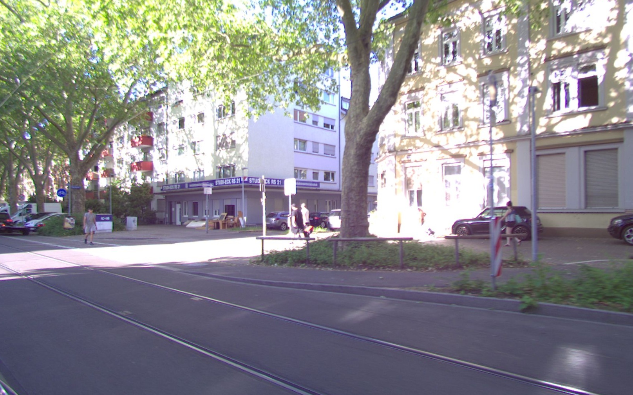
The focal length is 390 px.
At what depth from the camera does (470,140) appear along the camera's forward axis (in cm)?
2056

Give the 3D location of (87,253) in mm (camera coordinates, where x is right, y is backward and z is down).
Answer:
(-9039, -15429, 2158)

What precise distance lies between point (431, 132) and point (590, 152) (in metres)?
7.59

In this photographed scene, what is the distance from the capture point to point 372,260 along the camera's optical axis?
9.77 metres

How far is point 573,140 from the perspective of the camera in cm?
1743

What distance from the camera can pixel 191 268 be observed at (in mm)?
11282

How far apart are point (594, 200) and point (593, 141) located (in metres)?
2.49

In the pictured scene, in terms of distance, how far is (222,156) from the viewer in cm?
3597

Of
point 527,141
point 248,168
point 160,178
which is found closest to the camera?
point 527,141

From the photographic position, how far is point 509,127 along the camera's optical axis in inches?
758

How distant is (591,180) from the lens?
1711cm

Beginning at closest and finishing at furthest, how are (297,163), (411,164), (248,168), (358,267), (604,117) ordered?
(358,267) < (604,117) < (411,164) < (248,168) < (297,163)

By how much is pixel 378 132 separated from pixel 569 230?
37.2 feet

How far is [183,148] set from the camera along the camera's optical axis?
134ft

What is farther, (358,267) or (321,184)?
(321,184)

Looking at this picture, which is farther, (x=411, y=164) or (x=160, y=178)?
(x=160, y=178)

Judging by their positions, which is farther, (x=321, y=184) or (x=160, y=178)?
(x=160, y=178)

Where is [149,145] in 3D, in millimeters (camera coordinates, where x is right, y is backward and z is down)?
(-19213, -45213, -5841)

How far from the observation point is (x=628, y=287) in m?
6.24

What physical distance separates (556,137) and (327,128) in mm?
28408

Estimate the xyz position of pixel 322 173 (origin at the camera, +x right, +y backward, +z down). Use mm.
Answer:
(582, -40721, -2480)

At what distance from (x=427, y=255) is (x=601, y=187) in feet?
37.8

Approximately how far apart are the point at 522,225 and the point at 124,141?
161 ft
